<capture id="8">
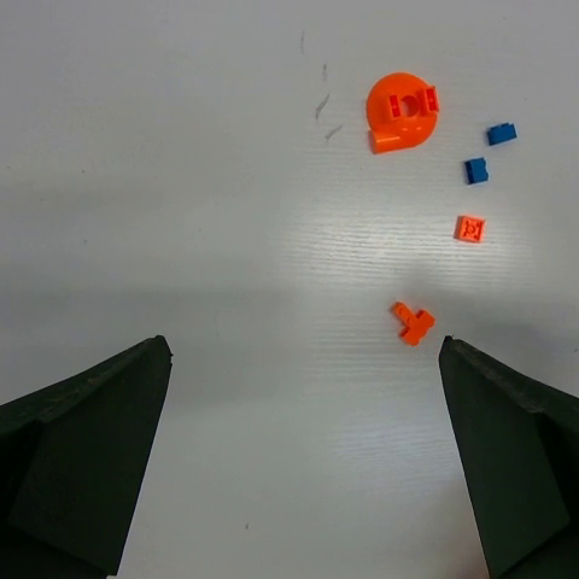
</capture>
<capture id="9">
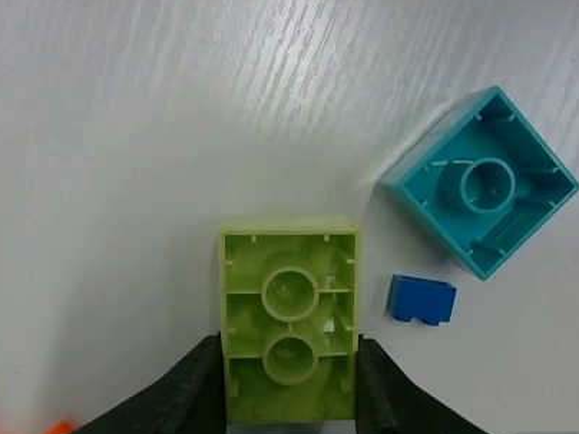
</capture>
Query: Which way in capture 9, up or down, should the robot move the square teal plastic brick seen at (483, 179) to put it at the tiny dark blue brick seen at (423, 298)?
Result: down
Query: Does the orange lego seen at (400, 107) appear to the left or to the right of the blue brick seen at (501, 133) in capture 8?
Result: left
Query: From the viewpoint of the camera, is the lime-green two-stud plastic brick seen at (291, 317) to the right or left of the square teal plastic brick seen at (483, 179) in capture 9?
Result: left
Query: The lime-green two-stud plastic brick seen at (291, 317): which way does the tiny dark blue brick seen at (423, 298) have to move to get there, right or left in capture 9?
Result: left
